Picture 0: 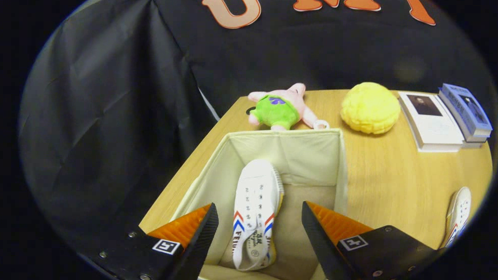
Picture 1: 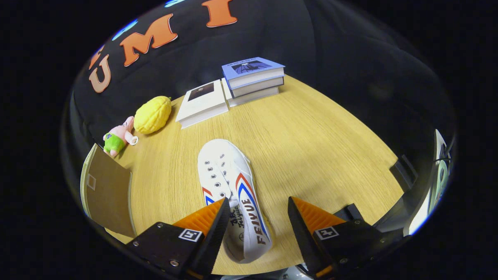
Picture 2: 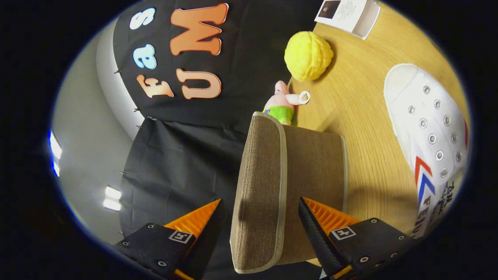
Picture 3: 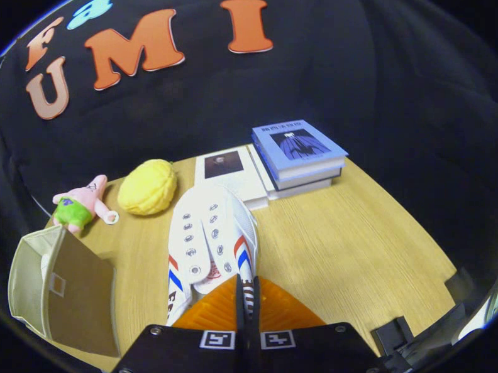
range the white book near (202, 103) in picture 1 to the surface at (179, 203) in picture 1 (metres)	0.340
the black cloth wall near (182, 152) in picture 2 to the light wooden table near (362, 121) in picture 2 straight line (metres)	1.240
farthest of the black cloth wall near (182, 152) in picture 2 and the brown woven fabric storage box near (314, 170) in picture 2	black cloth wall
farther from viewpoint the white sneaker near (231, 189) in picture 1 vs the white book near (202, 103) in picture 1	white book
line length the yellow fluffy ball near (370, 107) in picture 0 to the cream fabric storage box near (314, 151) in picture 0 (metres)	0.228
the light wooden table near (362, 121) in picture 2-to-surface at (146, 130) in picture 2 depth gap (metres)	1.077
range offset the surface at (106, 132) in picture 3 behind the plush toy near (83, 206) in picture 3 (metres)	0.224
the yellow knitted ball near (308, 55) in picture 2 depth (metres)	0.260
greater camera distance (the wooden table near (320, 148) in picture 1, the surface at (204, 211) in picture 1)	wooden table near (320, 148) in picture 1
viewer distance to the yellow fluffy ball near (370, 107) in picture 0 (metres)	0.313
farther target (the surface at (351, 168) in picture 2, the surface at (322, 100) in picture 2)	surface at (322, 100) in picture 2
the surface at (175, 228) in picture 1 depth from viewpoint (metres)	0.063
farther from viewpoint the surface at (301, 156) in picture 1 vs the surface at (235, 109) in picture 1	surface at (235, 109) in picture 1
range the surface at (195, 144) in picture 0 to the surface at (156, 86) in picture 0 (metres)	0.479
